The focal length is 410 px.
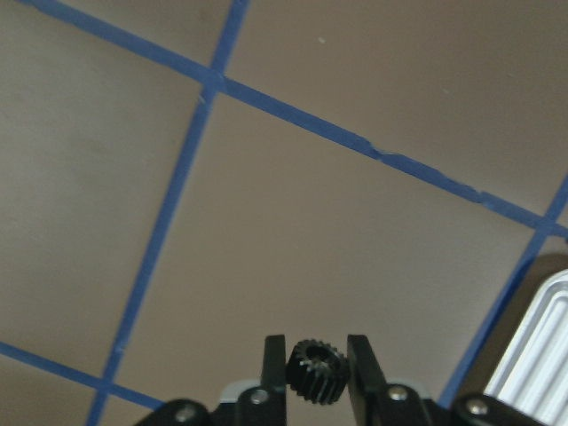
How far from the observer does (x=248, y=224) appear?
0.935 ft

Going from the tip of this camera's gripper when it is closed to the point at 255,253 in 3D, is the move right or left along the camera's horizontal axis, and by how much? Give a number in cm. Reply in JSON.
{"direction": "left", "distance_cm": 3.3}

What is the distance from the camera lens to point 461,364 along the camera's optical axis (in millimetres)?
311

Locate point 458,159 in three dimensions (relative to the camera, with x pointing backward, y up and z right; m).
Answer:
(-0.274, 0.036, 0.115)

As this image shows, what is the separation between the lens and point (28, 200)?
281mm

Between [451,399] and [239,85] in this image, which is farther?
[451,399]

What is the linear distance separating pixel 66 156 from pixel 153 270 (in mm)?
96

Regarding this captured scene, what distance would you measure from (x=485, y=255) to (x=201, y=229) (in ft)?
0.656

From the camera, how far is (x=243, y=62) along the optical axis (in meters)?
0.260

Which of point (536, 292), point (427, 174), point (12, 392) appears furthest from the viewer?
point (12, 392)

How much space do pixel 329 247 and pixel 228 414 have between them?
0.185m

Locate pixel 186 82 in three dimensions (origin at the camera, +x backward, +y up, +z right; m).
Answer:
(-0.263, 0.083, -0.063)

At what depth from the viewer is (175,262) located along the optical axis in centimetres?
29.2

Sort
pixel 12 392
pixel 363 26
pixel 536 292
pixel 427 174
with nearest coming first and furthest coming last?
1. pixel 363 26
2. pixel 427 174
3. pixel 536 292
4. pixel 12 392

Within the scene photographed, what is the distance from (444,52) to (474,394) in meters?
0.216

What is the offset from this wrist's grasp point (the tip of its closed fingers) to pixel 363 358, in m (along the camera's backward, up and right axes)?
(0.022, 0.009, 0.014)

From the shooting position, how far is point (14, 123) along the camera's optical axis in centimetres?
26.9

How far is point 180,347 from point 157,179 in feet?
0.415

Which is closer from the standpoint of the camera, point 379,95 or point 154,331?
point 379,95

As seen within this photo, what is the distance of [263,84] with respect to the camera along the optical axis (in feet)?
0.863

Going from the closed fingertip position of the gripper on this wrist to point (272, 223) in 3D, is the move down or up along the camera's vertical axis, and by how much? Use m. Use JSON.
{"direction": "up", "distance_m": 0.051}

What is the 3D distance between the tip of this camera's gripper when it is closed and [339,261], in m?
0.136

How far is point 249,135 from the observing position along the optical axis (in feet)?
0.888

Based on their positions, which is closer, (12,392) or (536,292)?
(536,292)

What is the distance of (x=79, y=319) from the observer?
0.992 ft

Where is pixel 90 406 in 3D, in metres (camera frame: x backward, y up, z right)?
(-0.320, -0.150, -0.152)

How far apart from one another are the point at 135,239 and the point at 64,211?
51 mm
